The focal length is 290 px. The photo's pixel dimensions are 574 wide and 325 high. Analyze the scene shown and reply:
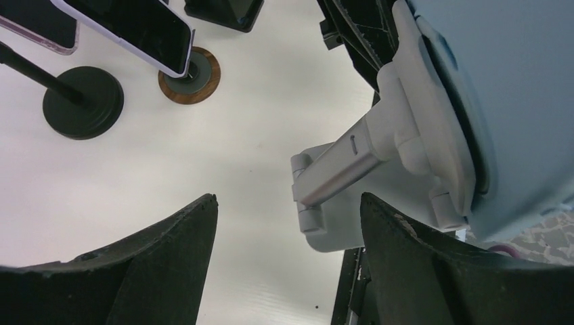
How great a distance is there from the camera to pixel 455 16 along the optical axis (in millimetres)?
78

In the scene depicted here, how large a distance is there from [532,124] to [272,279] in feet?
1.167

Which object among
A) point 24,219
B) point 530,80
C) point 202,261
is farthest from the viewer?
point 24,219

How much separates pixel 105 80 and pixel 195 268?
1.395ft

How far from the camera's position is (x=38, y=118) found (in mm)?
431

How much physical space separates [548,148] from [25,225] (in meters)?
0.542

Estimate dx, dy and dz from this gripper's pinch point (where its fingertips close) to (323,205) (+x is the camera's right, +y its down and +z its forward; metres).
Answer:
(0.019, 0.004, 0.008)

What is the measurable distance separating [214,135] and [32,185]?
266 millimetres

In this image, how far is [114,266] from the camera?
0.064 metres

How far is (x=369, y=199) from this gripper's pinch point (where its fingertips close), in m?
0.041

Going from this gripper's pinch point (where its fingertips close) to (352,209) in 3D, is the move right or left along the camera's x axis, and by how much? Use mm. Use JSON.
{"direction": "right", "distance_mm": 35}

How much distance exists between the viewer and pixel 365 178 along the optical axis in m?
0.159

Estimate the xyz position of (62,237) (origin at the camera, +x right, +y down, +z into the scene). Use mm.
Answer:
(-309, 101, 391)

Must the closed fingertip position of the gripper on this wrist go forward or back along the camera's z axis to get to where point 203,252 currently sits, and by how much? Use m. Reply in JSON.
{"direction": "back", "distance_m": 0.026}

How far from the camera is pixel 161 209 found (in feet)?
1.297

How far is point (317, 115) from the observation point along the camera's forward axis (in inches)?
16.56

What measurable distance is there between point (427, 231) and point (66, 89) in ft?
1.547

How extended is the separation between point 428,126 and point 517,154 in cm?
2.4

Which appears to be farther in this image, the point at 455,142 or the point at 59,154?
the point at 59,154

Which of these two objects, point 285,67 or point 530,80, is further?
point 285,67

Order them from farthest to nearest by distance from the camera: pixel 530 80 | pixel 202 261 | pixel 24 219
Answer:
1. pixel 24 219
2. pixel 202 261
3. pixel 530 80

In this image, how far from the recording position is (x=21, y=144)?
422 millimetres

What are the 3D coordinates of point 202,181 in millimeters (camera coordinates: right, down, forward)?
(-123, 25, 403)

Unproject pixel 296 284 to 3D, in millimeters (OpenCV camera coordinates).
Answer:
(6, 154, 371)

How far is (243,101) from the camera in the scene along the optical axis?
0.428 m

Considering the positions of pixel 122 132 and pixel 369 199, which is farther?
pixel 122 132

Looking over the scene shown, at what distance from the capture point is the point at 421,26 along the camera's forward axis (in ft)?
0.297
